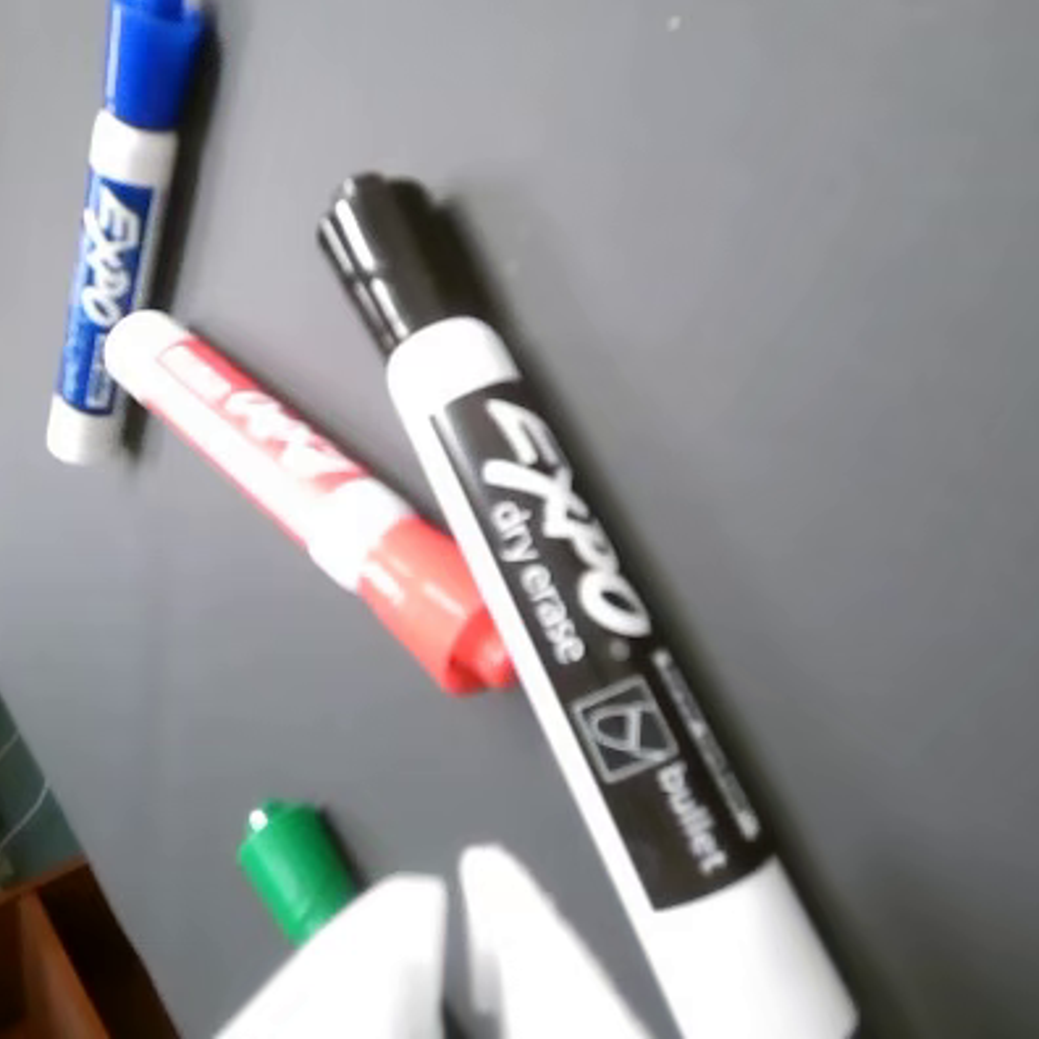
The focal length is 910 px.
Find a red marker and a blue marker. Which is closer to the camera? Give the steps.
Red marker: pixel (310, 497), depth ≈ 14.7 cm
Blue marker: pixel (116, 255), depth ≈ 20.4 cm
Comparison: 14.7 < 20.4
Closer to the camera: red marker
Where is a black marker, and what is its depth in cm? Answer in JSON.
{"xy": [557, 596], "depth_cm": 10.5}
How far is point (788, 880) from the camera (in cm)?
10.5
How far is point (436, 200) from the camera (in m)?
0.13
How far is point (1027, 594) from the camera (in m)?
0.08
